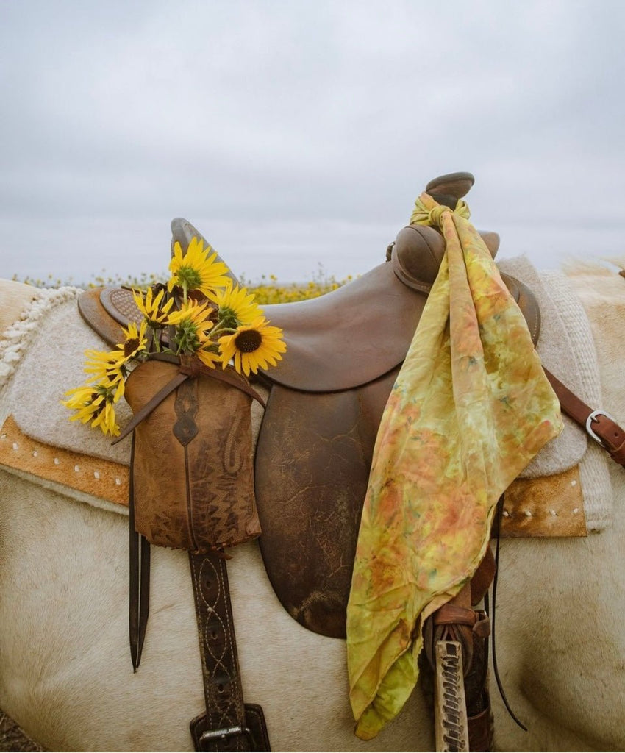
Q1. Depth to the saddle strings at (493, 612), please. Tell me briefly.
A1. Close to 122.7 centimeters.

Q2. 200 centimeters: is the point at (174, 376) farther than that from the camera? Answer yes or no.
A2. no

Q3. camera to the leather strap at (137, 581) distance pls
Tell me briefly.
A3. Roughly 116.0 centimeters from the viewpoint.

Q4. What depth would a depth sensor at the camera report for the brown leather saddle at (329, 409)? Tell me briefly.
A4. About 122.3 centimeters from the camera.

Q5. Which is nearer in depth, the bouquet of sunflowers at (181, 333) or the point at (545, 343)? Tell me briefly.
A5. Going with the bouquet of sunflowers at (181, 333).

